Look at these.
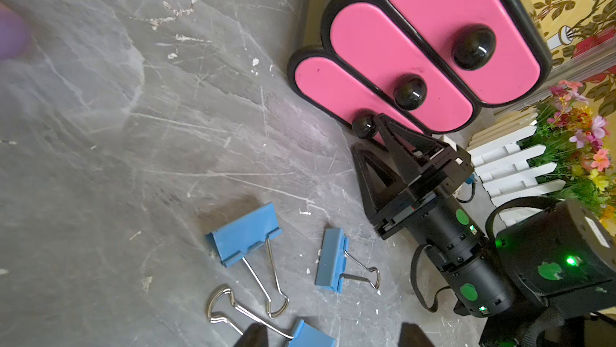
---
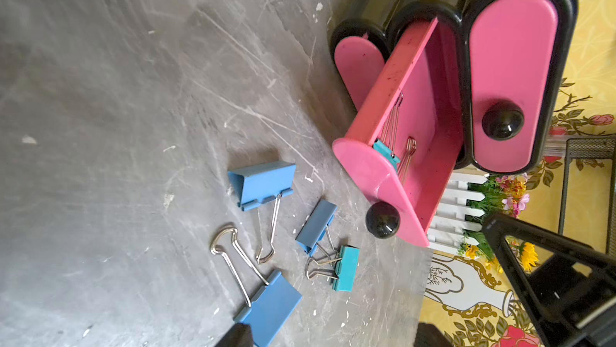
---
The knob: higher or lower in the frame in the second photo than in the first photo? lower
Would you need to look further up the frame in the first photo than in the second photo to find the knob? yes
